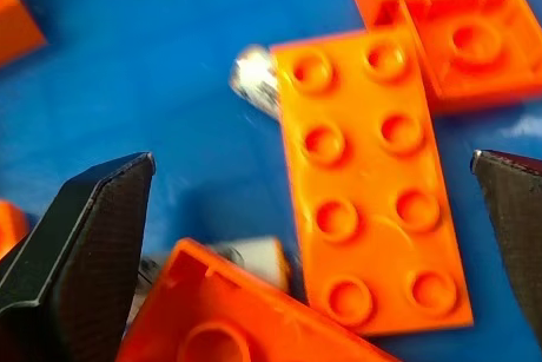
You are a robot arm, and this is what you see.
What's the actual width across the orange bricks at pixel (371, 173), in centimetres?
3.1 centimetres
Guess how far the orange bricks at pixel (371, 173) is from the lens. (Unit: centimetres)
9.5 centimetres
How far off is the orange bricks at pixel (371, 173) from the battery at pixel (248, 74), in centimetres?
4.1 centimetres
